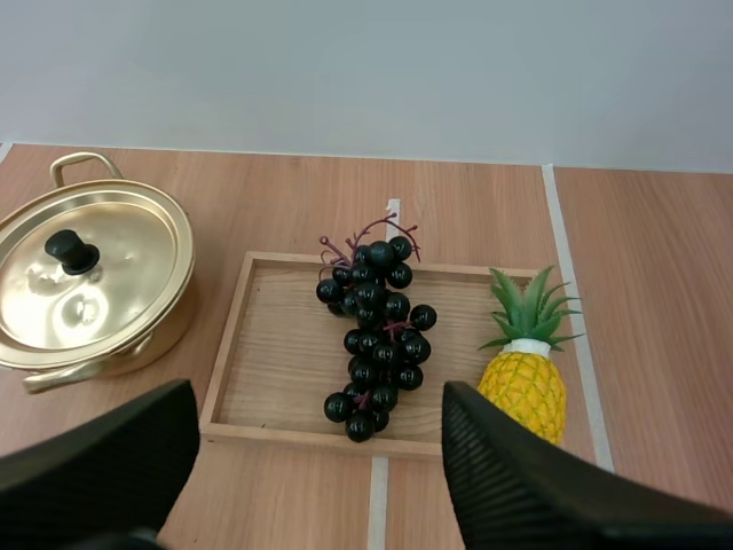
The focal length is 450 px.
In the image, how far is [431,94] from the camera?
1.375ft

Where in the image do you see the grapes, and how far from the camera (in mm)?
[375, 334], 336 mm

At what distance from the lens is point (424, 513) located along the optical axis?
1.013ft

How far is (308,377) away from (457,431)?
0.264 metres

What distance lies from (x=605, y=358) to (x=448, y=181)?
0.229 meters

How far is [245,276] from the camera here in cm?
38.7

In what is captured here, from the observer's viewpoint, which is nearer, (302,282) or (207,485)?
(207,485)

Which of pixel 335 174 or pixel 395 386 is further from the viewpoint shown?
pixel 335 174

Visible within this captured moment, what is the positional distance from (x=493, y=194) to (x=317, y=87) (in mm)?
206

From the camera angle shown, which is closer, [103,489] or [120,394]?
[103,489]

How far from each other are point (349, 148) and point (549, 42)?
0.215 meters

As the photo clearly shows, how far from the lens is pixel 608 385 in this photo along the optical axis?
354 millimetres

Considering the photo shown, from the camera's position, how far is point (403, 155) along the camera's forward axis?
48.7 cm

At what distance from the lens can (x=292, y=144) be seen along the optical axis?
1.594 ft

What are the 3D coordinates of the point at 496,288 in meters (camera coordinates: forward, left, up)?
(0.331, -0.095, -0.007)

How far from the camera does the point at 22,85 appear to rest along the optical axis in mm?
444

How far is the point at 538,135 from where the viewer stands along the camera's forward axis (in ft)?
1.478

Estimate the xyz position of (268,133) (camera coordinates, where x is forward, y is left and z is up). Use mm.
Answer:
(474, 108, 156)
